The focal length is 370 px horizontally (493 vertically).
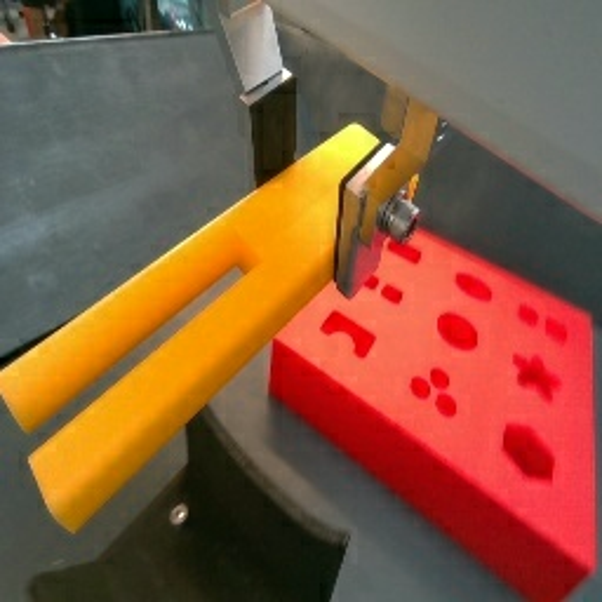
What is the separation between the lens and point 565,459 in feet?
0.822

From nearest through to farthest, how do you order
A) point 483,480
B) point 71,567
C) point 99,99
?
point 71,567 → point 483,480 → point 99,99

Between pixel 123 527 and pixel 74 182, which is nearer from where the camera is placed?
pixel 123 527

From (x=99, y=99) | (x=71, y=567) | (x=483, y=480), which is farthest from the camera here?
(x=99, y=99)

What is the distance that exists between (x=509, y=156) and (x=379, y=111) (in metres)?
0.528

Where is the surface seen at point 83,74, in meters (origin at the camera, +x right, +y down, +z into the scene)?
(-0.226, -0.182, 0.389)

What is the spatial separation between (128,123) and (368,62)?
1.341 feet

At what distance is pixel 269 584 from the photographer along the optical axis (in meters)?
0.222

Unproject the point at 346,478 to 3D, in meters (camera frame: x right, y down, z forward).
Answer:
(0.040, 0.102, 0.279)

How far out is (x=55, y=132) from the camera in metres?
0.360

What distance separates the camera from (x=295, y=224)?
0.131 meters

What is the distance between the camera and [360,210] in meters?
0.108

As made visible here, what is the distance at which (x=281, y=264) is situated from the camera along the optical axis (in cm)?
12.2

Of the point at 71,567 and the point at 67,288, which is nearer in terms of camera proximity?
the point at 71,567

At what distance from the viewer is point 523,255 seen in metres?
0.469

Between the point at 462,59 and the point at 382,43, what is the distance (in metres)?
0.015

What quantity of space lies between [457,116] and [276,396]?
0.893 ft

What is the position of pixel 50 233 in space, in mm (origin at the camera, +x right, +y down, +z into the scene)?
(-228, -47, 340)

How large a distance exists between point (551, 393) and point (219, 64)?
48.8 cm

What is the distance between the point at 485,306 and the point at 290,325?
194 mm

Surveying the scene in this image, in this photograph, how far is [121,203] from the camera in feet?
1.267

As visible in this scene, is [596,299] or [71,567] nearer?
[71,567]

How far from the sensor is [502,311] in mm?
351
